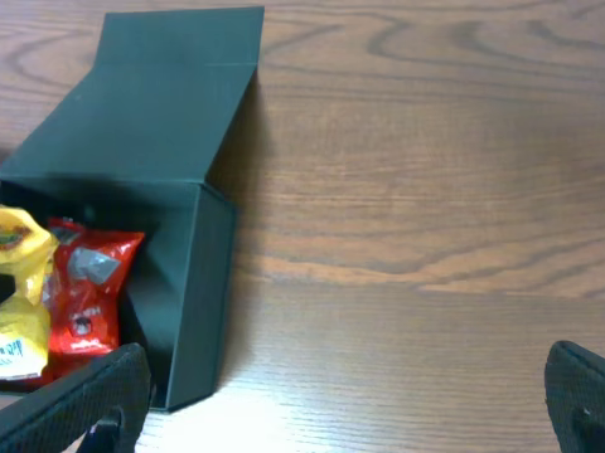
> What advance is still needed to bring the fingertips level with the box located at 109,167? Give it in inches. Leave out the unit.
10.6
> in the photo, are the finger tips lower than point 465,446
no
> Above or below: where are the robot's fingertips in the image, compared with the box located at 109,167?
below
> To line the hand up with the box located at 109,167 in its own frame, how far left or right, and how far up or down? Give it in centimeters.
left: 20.5 and down: 3.1
